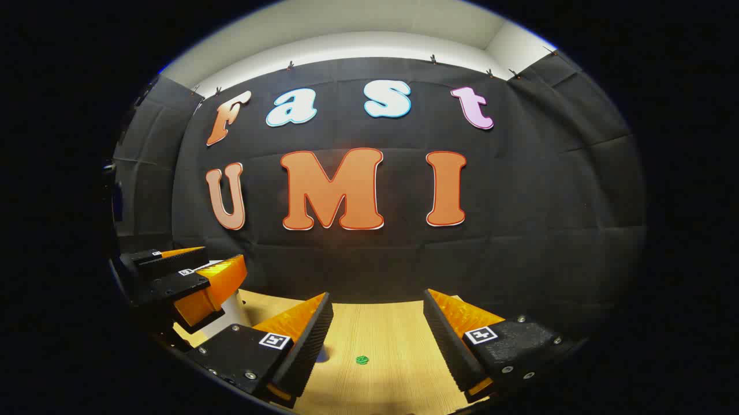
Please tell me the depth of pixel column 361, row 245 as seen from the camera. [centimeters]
62.4 centimeters
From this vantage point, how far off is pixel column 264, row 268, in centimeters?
65.0 centimeters
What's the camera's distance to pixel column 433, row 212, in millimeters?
603 millimeters
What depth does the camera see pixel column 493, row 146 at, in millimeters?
568 millimeters
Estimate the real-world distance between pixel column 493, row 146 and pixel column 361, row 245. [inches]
26.5 inches
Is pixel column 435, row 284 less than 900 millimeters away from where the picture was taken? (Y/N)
Y
